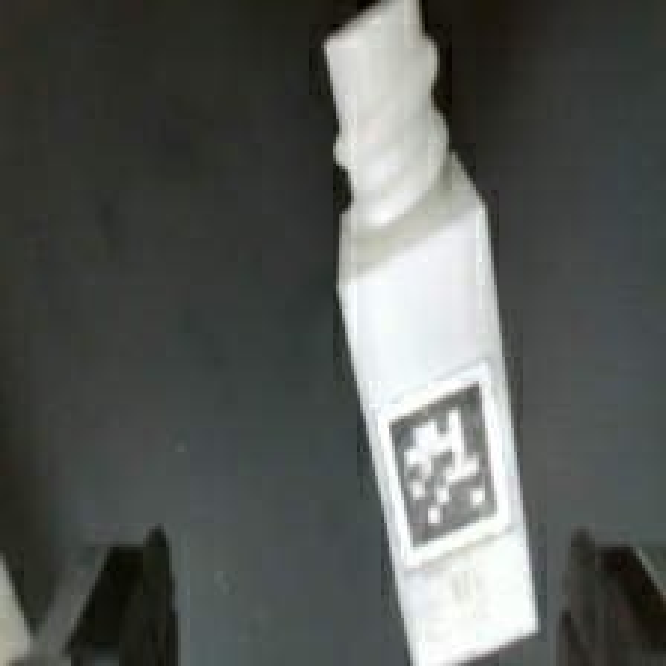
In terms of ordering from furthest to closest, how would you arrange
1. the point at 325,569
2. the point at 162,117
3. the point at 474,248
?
the point at 325,569
the point at 162,117
the point at 474,248

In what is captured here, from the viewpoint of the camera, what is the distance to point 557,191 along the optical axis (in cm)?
12.1

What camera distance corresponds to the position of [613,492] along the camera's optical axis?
140 mm

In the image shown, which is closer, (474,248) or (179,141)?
(474,248)

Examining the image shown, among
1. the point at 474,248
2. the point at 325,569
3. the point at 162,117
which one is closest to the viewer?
the point at 474,248

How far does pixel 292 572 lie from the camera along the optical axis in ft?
0.489

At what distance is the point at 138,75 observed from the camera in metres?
0.117

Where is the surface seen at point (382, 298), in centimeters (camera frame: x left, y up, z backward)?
(-0.9, 0.3, -9.9)

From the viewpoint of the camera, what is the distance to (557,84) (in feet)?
0.378

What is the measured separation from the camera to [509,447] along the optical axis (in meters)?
0.105

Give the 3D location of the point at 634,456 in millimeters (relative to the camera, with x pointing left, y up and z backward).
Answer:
(-87, -21, -137)

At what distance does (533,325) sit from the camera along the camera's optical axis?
5.08 inches

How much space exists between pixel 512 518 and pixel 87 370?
0.117m

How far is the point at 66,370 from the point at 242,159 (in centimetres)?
6.3

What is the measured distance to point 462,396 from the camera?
103mm

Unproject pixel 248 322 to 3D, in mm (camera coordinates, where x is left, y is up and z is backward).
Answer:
(25, 1, -131)

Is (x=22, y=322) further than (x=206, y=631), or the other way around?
(x=206, y=631)

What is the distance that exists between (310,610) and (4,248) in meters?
0.107

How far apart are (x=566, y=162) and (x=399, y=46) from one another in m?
0.051

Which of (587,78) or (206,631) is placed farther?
(206,631)

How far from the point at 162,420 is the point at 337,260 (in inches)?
2.32

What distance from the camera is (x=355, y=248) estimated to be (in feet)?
0.338
